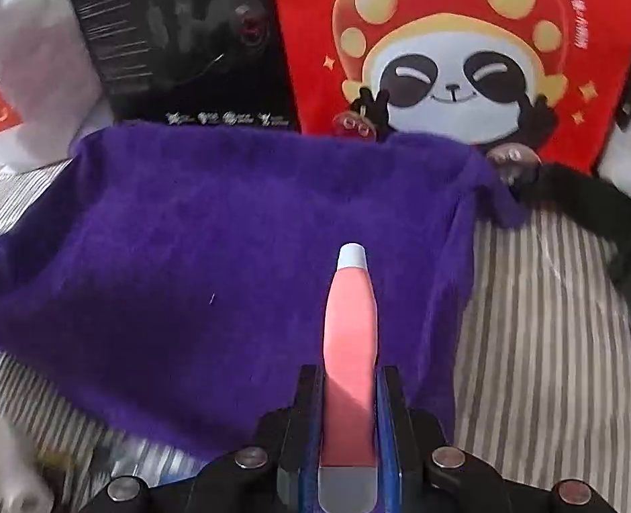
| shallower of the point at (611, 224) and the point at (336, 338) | The point at (336, 338) |
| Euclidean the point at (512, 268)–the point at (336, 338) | 15.6 cm |
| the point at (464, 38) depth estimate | 21.0 cm |
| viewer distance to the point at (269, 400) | 19.7 cm |
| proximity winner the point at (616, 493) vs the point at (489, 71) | The point at (616, 493) |
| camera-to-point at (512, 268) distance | 22.9 cm |
